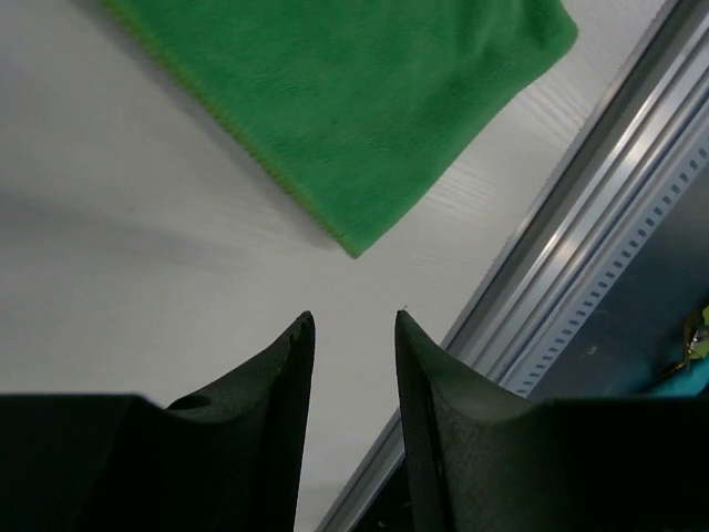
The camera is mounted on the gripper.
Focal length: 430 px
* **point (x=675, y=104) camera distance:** 12.3 in
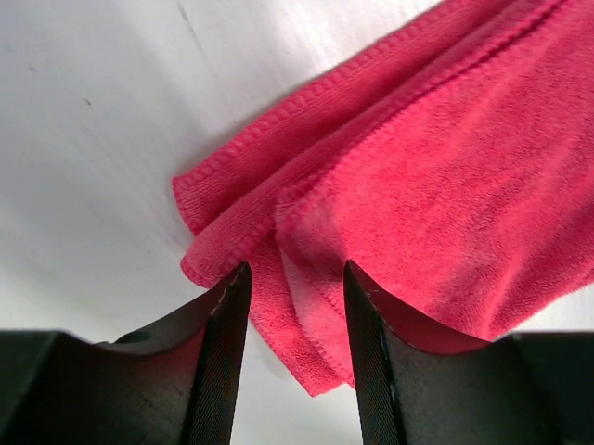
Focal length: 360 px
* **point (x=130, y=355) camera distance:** 1.8 in
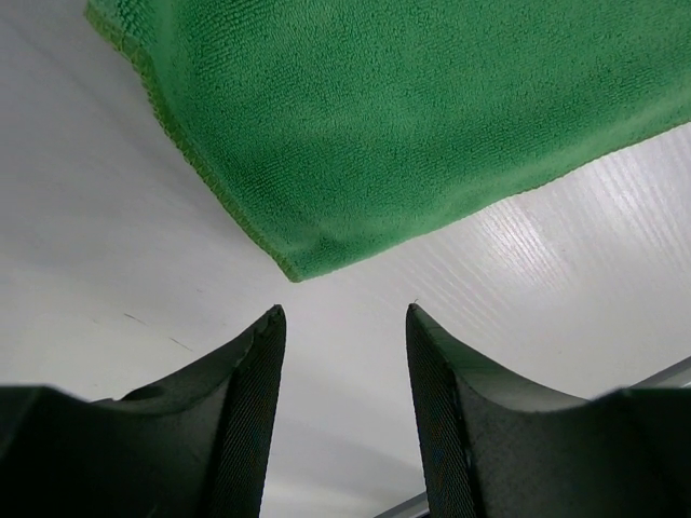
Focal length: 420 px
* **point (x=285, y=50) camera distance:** 5.0 in
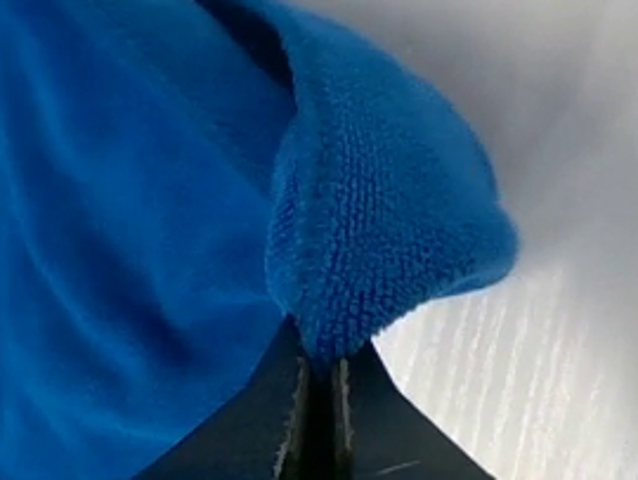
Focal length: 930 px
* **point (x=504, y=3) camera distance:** 9.7 in
